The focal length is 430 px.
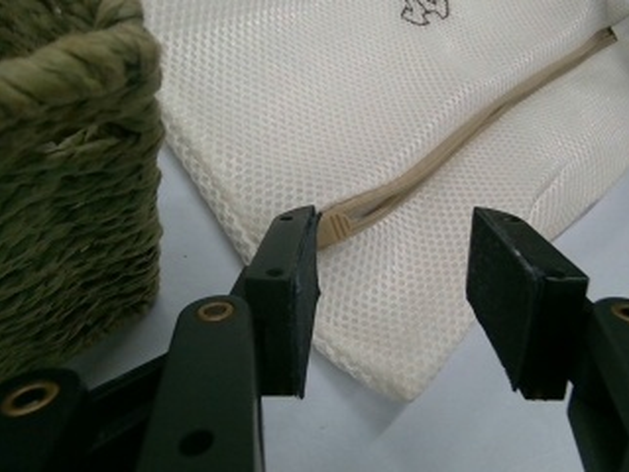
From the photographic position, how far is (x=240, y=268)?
17.6 centimetres

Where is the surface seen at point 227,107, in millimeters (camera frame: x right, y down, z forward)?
(-40, -60, 203)

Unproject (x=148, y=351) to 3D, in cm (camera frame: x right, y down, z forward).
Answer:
(-5.8, 4.0, 15.5)

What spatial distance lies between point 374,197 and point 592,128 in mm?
182

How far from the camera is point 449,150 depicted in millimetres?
227

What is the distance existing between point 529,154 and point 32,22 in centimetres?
24.2

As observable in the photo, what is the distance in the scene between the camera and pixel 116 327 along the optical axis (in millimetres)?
152

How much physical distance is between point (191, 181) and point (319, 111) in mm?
76

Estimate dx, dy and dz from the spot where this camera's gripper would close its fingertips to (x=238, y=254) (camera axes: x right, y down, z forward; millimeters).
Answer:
(-50, 6, 68)

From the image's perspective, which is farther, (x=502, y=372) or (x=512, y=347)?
(x=502, y=372)

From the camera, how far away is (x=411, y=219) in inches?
8.18

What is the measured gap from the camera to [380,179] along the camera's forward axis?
0.679 feet

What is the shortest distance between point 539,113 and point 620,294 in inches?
4.78

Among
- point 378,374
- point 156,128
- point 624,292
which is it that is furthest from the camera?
point 624,292

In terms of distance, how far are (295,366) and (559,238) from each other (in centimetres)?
20.8

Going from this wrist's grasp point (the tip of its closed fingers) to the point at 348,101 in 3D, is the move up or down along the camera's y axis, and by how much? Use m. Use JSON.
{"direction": "up", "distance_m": 0.074}

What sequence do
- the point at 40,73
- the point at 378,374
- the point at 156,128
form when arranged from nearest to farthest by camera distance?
1. the point at 40,73
2. the point at 156,128
3. the point at 378,374

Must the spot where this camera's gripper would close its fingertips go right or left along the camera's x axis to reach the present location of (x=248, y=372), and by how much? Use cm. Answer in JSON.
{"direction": "left", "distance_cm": 2.9}

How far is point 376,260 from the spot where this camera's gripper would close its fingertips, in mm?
84

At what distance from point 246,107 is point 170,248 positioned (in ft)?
0.259

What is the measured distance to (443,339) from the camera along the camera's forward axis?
18.0 cm

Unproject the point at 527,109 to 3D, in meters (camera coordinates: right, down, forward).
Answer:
(0.137, -0.081, 0.261)

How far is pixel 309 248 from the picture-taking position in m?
0.102

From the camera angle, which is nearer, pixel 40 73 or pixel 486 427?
pixel 40 73

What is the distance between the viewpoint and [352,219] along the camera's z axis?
7.52 inches

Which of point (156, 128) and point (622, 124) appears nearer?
point (156, 128)

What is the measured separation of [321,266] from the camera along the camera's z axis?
18.4cm
